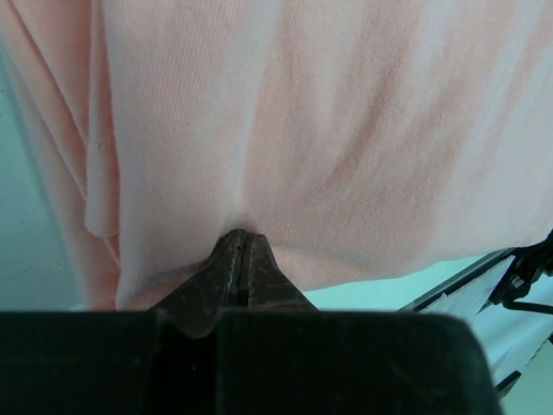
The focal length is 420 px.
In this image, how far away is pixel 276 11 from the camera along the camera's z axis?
9.0 cm

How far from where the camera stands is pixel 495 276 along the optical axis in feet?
1.250

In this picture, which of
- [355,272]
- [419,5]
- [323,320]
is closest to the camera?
[323,320]

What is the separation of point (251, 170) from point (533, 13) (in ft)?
0.348

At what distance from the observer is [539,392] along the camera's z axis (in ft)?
7.619

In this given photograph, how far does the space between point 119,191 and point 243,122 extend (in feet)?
0.114

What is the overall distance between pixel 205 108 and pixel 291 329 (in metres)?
0.068

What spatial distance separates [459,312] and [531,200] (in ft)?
0.734

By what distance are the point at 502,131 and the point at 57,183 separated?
0.494ft

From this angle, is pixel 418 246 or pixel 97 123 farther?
pixel 418 246

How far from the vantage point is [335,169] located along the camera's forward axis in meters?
0.133

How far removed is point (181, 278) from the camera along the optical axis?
0.122m

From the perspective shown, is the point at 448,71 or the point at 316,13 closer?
the point at 316,13

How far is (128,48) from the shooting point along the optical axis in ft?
0.257

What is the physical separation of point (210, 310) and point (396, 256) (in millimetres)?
101

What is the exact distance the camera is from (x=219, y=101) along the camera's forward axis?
0.093 meters

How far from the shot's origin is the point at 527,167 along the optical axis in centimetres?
17.4

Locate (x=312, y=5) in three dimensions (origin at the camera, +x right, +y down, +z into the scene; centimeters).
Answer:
(0.8, -4.7, 9.6)

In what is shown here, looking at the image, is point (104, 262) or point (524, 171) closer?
point (104, 262)

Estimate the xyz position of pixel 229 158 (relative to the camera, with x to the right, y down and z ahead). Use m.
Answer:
(-0.012, -0.012, 0.106)

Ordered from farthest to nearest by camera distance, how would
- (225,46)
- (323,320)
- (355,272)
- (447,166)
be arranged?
(355,272), (447,166), (225,46), (323,320)

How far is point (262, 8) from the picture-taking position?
86mm

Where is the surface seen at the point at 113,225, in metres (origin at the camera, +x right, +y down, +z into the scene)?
(-0.042, 0.005, 0.108)
